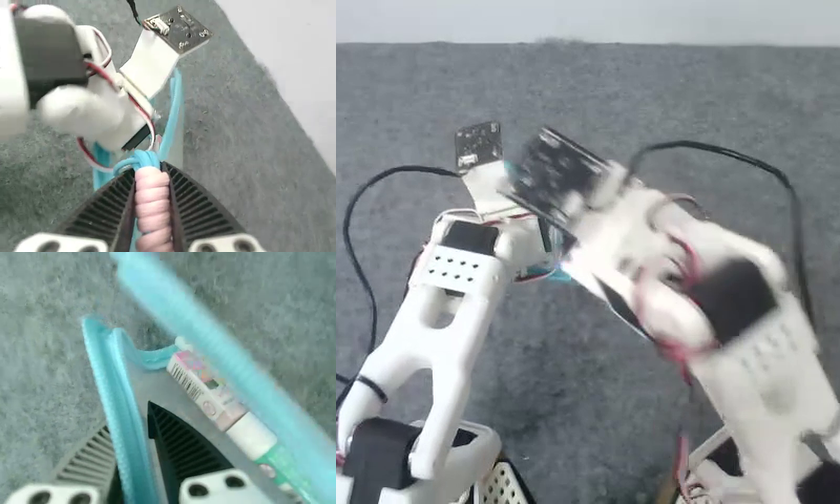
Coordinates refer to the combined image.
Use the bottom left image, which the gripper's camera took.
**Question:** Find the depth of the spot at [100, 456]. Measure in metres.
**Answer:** I'd estimate 0.09 m.

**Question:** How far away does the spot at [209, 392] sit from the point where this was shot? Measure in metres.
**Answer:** Looks like 0.15 m.

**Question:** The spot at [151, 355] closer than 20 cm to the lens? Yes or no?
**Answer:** Yes

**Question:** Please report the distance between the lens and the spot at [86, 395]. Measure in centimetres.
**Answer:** Estimated at 17 cm.

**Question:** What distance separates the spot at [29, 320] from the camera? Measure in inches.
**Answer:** Depth: 6 in.

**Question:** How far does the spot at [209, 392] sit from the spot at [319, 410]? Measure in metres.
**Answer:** That's roughly 0.10 m.

